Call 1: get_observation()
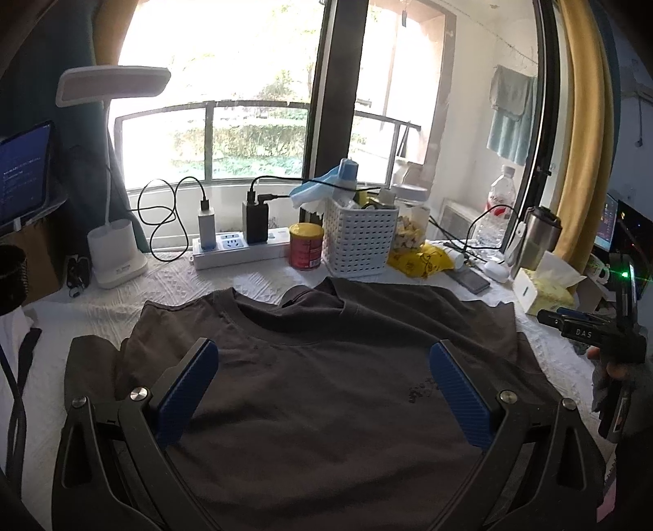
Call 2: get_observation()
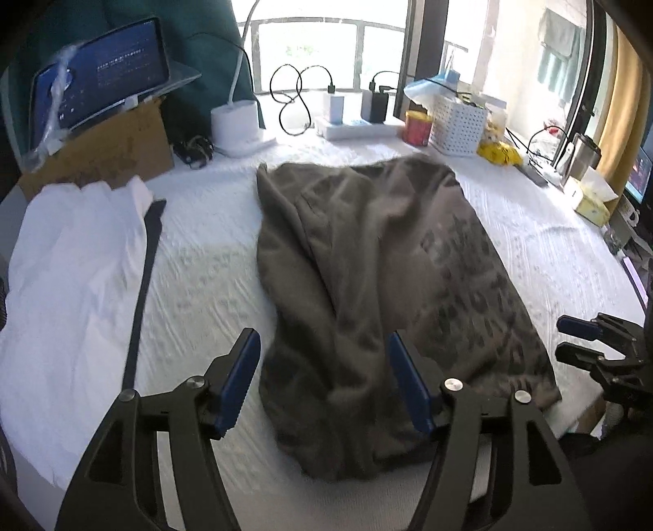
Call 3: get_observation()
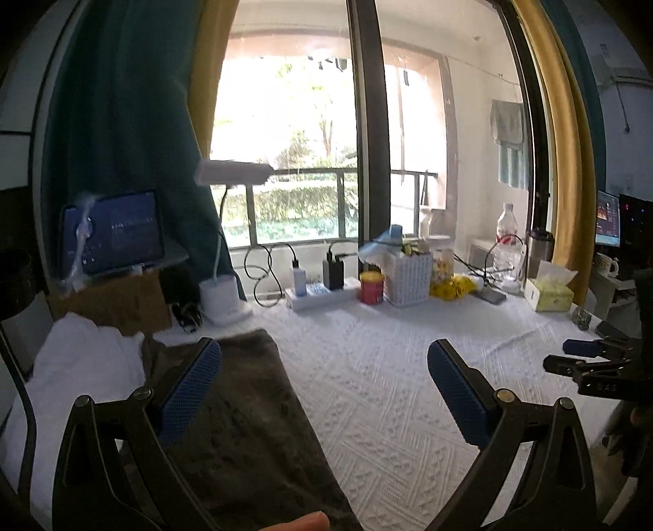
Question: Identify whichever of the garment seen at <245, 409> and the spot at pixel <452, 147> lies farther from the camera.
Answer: the spot at pixel <452, 147>

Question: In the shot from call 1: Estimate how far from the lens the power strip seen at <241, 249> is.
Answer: approx. 0.391m

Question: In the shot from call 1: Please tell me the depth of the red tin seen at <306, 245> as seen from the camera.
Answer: approx. 0.384m

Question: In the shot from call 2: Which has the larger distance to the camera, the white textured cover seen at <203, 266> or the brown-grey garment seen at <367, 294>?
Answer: the white textured cover

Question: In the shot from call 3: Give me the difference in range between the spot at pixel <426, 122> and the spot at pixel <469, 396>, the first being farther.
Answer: approx. 1.897m

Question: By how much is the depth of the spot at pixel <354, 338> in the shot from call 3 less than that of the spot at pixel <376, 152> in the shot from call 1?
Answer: 1.542m

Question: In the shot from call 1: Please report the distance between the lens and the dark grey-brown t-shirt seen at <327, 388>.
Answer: approx. 0.223m

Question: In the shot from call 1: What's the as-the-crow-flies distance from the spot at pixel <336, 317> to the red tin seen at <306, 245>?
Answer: approx. 0.141m

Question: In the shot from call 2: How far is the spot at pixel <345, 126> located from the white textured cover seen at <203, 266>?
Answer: approx. 0.353m

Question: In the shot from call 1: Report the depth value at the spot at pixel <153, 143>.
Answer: approx. 1.095m

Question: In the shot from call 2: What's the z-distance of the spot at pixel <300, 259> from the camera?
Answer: approx. 0.211m

